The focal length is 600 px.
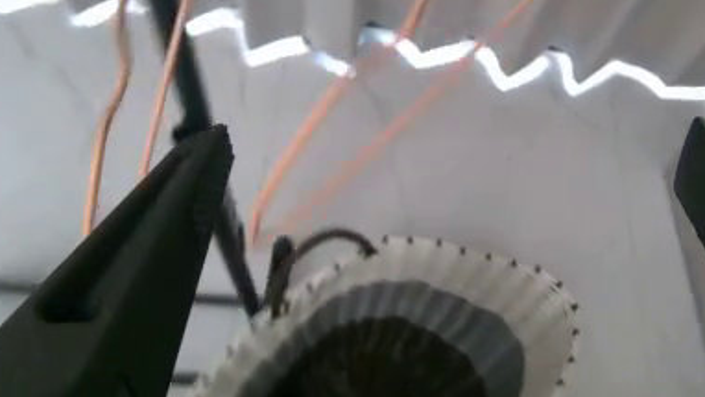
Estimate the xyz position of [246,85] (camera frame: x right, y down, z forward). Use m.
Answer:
(-0.235, -0.255, 1.348)

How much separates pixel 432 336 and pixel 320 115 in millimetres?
572

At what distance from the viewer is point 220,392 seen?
72.3 cm

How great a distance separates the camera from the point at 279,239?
1220 millimetres

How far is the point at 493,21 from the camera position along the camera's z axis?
1.287 m

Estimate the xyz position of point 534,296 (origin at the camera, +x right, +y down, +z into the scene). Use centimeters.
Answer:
(24.5, 13.1, 78.8)

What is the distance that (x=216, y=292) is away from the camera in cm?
117.5

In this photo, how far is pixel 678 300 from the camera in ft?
4.003

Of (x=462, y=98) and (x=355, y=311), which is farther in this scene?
(x=462, y=98)

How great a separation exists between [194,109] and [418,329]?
0.670m

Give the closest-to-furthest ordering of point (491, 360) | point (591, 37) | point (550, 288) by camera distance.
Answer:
point (550, 288)
point (491, 360)
point (591, 37)

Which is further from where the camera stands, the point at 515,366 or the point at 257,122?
the point at 257,122

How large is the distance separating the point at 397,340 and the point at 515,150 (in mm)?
549

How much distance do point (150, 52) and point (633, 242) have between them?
1.163 meters

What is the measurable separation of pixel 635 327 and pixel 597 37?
2.089ft

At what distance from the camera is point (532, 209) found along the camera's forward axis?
1286 millimetres

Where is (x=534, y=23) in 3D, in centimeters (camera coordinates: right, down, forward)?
(39.2, -37.8, 122.5)

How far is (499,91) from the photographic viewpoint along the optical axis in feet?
4.558

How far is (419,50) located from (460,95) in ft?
0.482

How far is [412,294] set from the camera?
912 mm

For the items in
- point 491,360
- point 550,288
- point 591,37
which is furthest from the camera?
point 591,37

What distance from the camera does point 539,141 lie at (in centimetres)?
134.8

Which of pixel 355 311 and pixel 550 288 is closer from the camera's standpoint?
pixel 550 288
